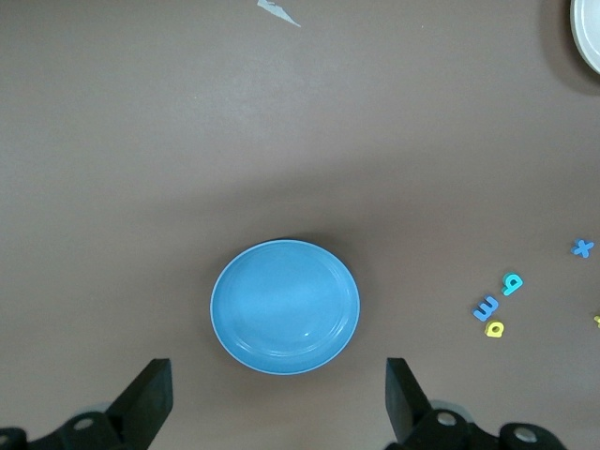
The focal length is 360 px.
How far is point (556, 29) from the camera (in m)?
0.44
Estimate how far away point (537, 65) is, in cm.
44.8
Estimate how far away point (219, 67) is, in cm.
42.2
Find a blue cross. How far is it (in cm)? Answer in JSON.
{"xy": [582, 248], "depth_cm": 51.0}
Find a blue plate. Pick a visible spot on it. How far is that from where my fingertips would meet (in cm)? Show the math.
Where the fingertips would meet: pixel (280, 366), depth ≈ 16.4 cm
Blue plate: pixel (286, 305), depth ≈ 50.1 cm
Ahead = object depth - fingertip depth = 50.1 - 16.4 = 33.7 cm
Right of the fingertips ≈ -1.2 cm
Down from the fingertips ≈ 4.2 cm
Straight-line distance = sqrt(ahead^2 + right^2 + down^2) = sqrt(33.7^2 + (-1.2)^2 + 4.2^2) = 34.0 cm
